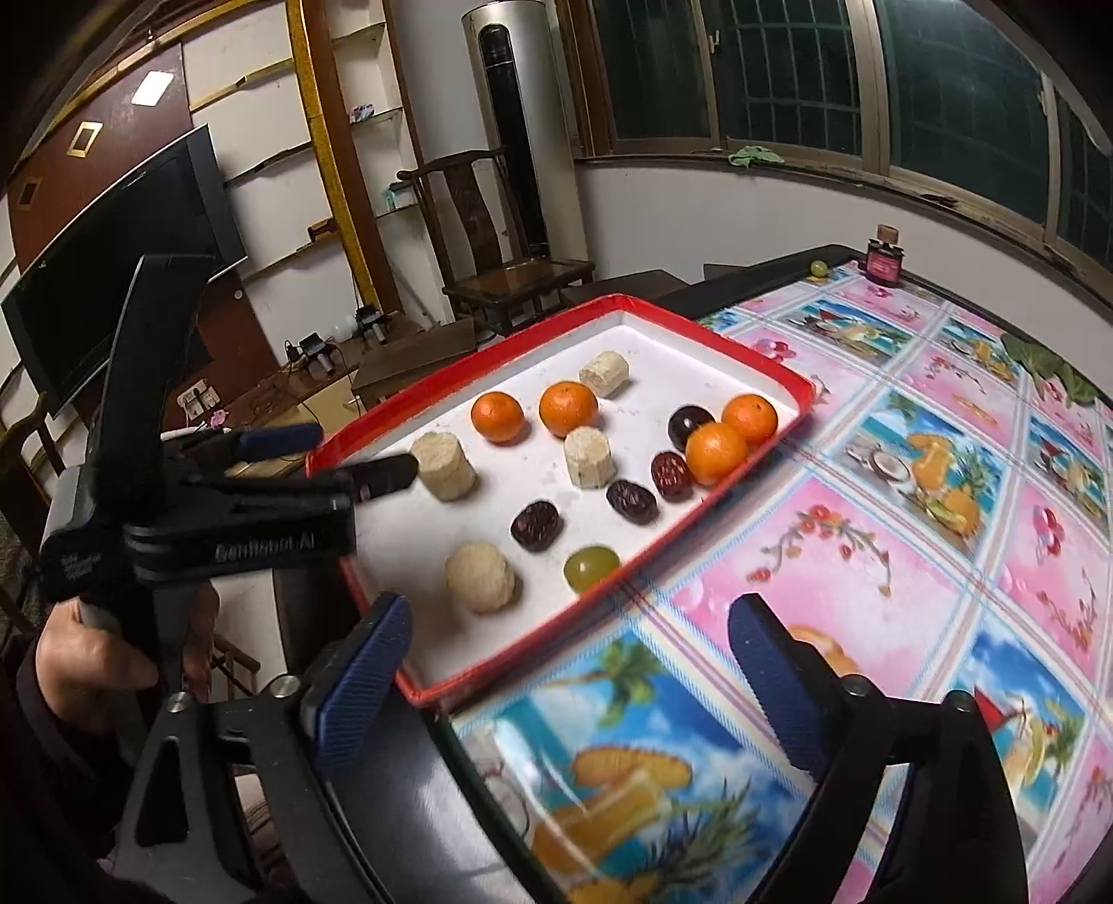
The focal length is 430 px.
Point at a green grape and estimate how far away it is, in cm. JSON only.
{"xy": [592, 565], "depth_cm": 19.0}
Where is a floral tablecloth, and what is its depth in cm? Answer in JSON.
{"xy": [905, 557], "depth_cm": 18.2}
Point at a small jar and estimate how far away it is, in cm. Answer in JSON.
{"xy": [884, 261], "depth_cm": 42.9}
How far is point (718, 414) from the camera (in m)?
0.28
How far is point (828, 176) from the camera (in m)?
0.91
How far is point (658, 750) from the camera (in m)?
0.14
